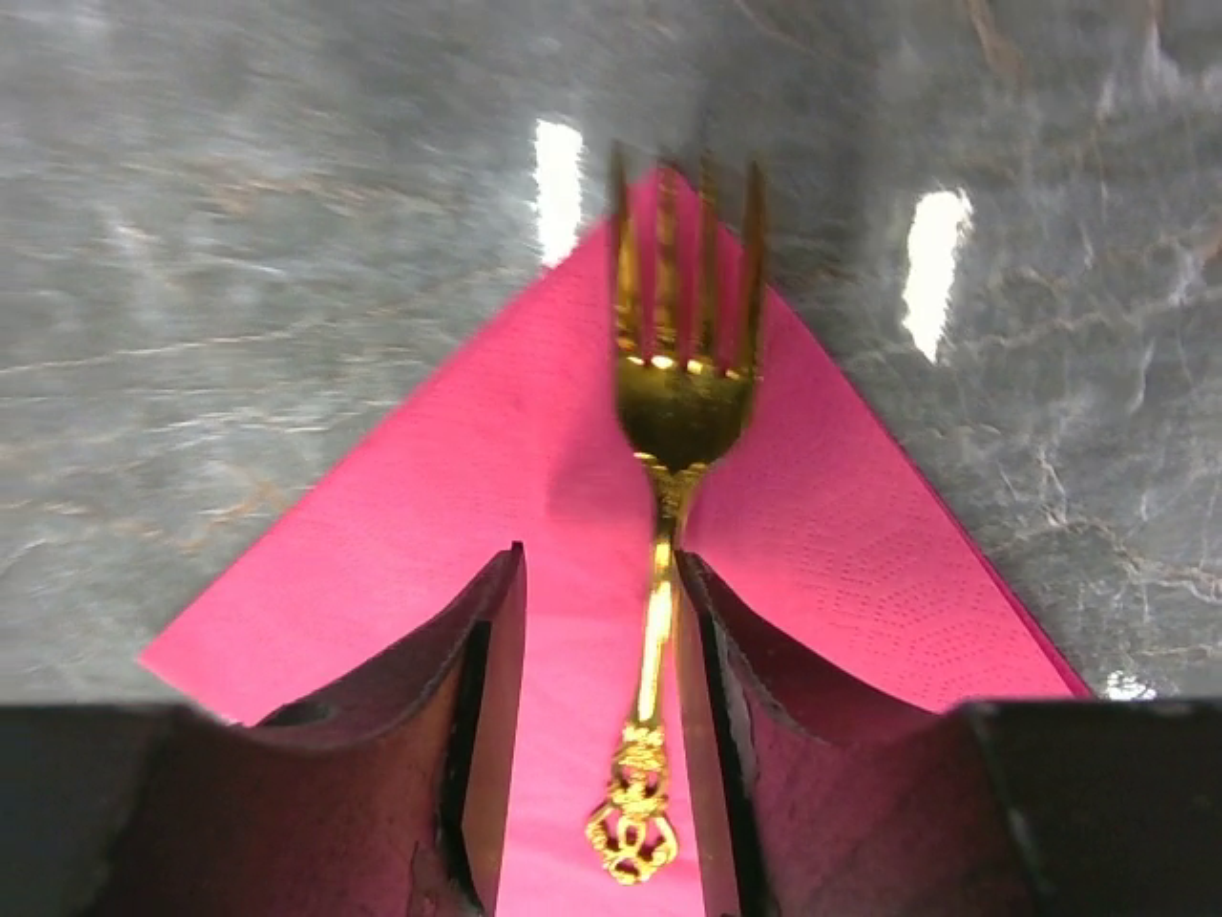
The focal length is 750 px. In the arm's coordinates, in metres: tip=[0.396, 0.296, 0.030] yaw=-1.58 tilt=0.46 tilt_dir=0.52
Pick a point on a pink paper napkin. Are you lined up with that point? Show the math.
Pink paper napkin: pixel (816, 520)
Spot straight below the gripper: (612, 531)
Gap right in the picture ~ 0.041 m
Gap up in the picture ~ 0.007 m
Picture right, in the arm's axes = (cos(yaw), sin(yaw)) = (cos(-1.58), sin(-1.58)) = (-0.009, -1.000)
Picture up, in the arm's axes = (-sin(yaw), cos(yaw)) = (1.000, -0.009)
Move = gap right * picture right + gap up * picture up = 0.041 * (-0.009, -1.000) + 0.007 * (1.000, -0.009) = (0.007, -0.041) m
Goal = tip + move = (0.396, 0.296) + (0.007, -0.041) = (0.403, 0.255) m
Distance to move = sqrt(0.007**2 + (-0.041)**2) = 0.042 m
Lined up (within 0.02 m)? 0.042 >= 0.02, so no
